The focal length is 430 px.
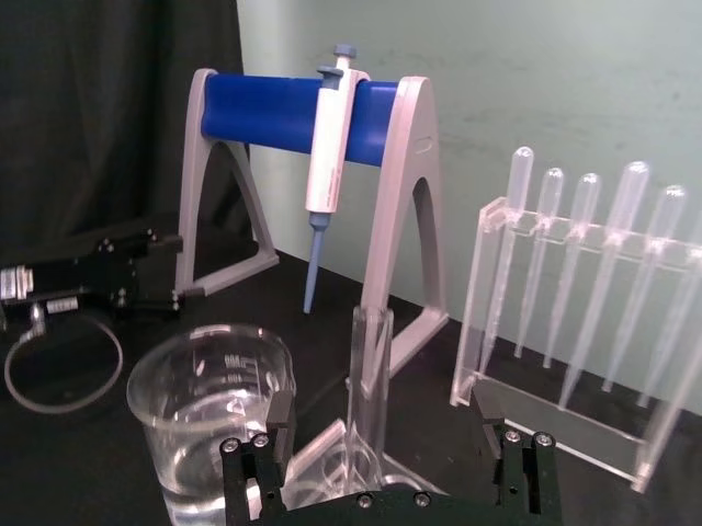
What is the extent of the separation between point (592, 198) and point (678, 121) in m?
0.40

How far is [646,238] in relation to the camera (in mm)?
275

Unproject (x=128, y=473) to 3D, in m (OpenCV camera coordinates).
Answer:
(-0.172, 0.164, 0.332)

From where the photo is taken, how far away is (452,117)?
0.75 m

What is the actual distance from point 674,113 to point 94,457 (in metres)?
0.75

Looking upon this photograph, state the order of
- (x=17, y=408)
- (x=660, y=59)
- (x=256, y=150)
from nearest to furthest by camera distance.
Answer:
(x=17, y=408), (x=660, y=59), (x=256, y=150)

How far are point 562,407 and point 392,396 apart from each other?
150 millimetres

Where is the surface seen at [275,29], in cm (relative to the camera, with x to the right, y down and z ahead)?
(-15.6, -49.6, 90.4)

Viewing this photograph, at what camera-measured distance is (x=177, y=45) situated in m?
0.79

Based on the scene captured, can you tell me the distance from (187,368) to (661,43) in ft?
2.16

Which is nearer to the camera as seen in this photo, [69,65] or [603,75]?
[603,75]

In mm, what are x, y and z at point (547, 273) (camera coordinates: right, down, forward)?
(344, 17, 748)

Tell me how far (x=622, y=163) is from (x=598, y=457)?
17.60 inches

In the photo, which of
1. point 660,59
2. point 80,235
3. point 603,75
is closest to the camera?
point 660,59

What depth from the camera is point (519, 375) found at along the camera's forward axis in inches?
16.63

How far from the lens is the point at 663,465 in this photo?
33.5 centimetres

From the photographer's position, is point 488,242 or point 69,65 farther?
point 69,65

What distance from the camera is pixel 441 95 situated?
2.449 feet

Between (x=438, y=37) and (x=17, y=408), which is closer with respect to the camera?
(x=17, y=408)

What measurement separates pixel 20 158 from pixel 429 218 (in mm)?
694

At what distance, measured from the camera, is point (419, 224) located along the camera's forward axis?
43.4 centimetres

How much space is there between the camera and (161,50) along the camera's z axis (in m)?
0.78

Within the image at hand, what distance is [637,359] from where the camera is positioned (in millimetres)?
681
